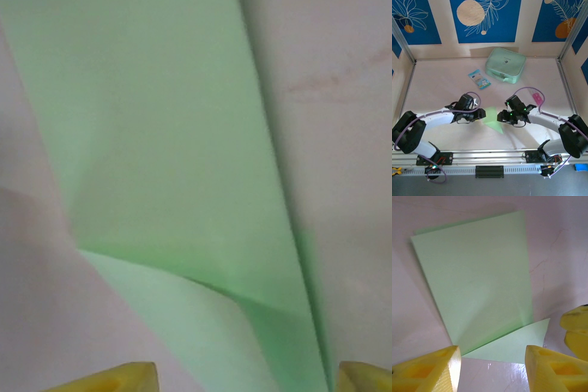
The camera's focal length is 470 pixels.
Which one is closer up, the paper near <159, 133> or pixel <341, 76>?
(a) pixel <341, 76> (b) the paper near <159, 133>
=> a
Quick one: pixel <289, 379> or pixel <161, 388>, which is farther out from the camera?
(a) pixel <289, 379> (b) pixel <161, 388>
=> b
Depth reading at pixel <40, 191>?
(a) 19.1 cm (b) 35.8 cm (c) 67.4 cm
=> a
For this image, determine the depth of pixel <118, 12>.
(a) 5.1 cm (b) 14.3 cm (c) 10.2 cm (d) 7.2 cm
=> b
